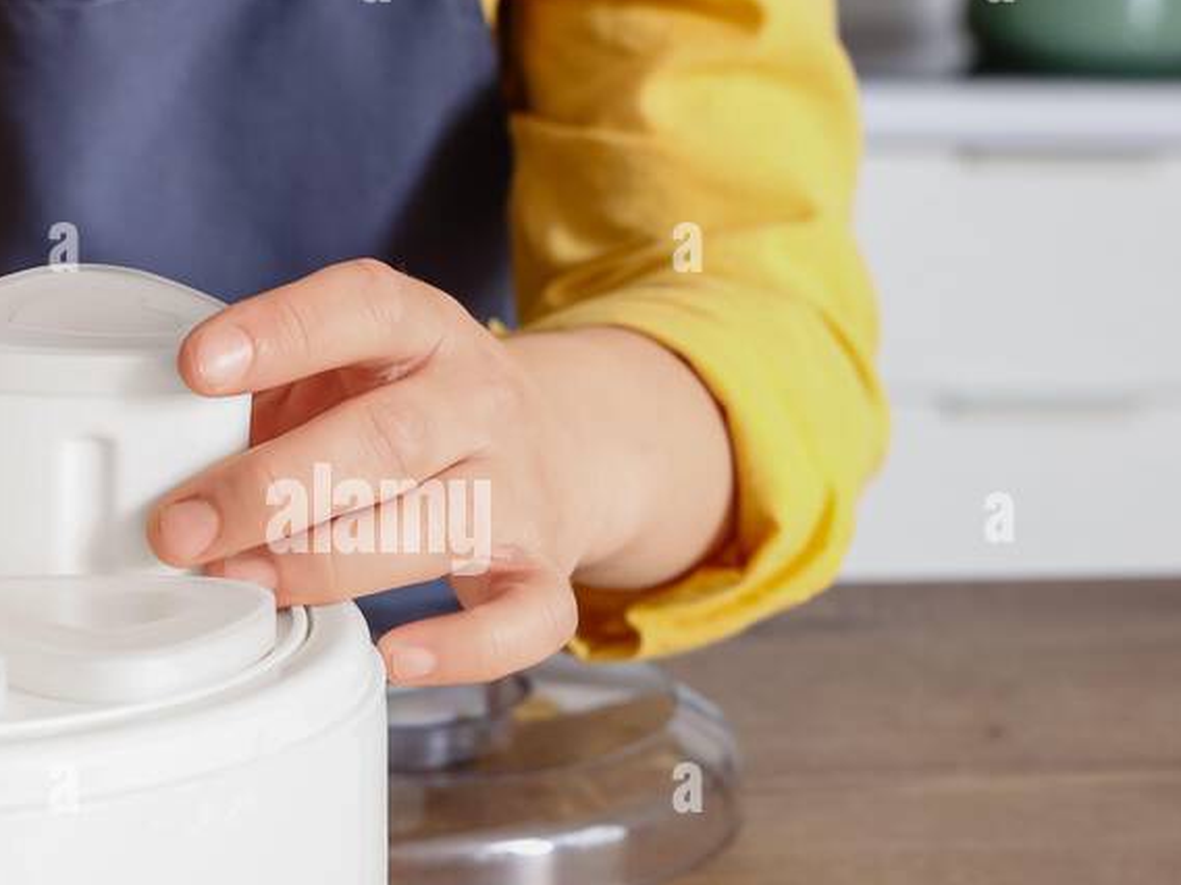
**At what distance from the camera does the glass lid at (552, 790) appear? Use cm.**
122.7 cm.

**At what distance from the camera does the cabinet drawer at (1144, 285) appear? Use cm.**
267.9 cm.

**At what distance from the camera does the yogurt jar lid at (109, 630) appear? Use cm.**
91.6 cm.

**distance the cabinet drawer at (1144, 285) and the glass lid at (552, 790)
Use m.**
1.541 m.

